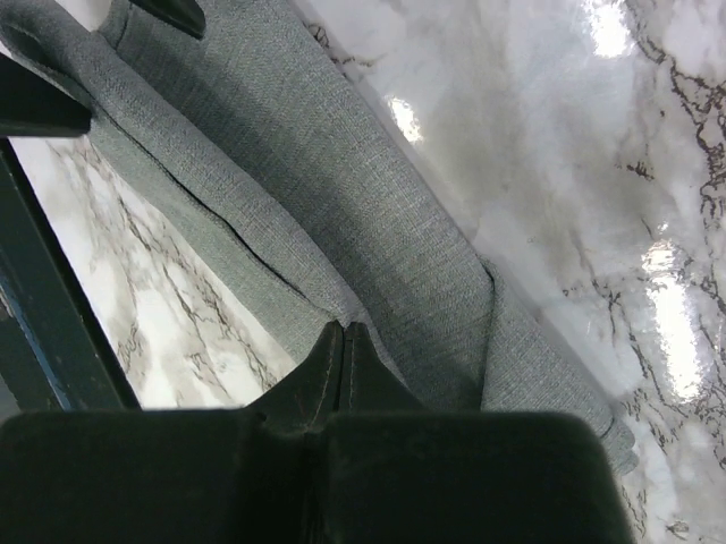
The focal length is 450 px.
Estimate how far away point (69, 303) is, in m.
0.277
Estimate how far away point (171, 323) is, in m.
0.241
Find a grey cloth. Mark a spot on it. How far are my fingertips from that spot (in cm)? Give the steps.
Where the fingertips would meet: at (347, 333), depth ≈ 14.9 cm
Grey cloth: at (238, 129), depth ≈ 17.0 cm
Ahead = object depth − fingertip depth = 17.0 − 14.9 = 2.1 cm
Right of the fingertips ≈ -4.3 cm
Down from the fingertips ≈ -7.5 cm
Straight-line distance = √(ahead² + right² + down²) = √(2.1² + (-4.3)² + (-7.5)²) = 8.9 cm
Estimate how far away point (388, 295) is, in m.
0.167
